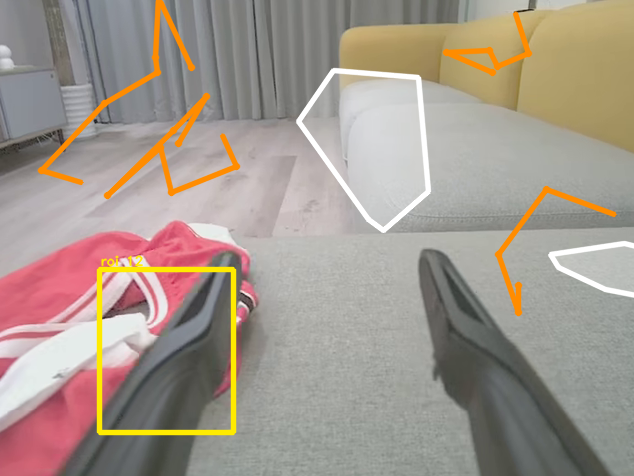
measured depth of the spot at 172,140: 3.02 meters
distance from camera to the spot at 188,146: 2.83 meters
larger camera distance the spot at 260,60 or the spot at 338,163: the spot at 260,60
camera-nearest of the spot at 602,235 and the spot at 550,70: the spot at 602,235
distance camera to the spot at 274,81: 3.65 meters
